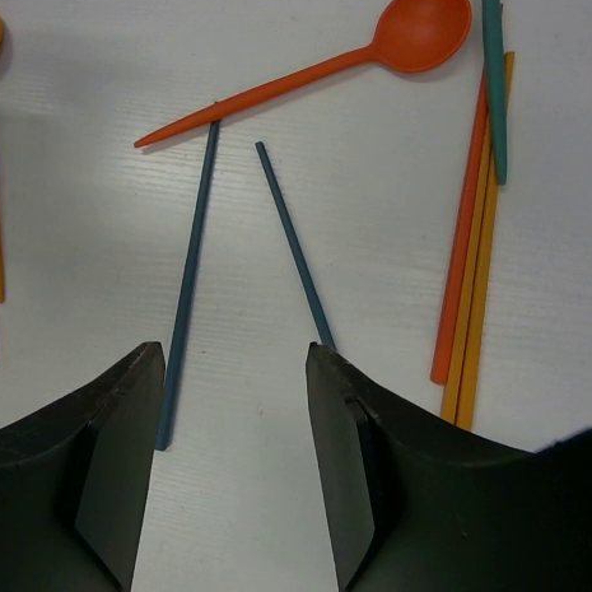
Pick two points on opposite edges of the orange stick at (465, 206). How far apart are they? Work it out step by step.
True size: about 14.8 cm
Edges: (438, 384), (485, 82)
Size in pixels = sqrt((485 - 438)^2 + (384 - 82)^2) = 306 px
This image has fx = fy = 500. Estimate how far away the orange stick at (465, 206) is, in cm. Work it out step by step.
Distance from the camera = focal length * true size / size in pixels = 500 * 14.8 / 306 = 24.2 cm
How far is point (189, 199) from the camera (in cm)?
26.8
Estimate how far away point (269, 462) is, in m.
0.257
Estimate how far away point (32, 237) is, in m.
0.283
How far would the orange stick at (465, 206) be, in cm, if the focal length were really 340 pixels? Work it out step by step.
Distance from the camera = focal length * true size / size in pixels = 340 * 14.8 / 306 = 16.4 cm
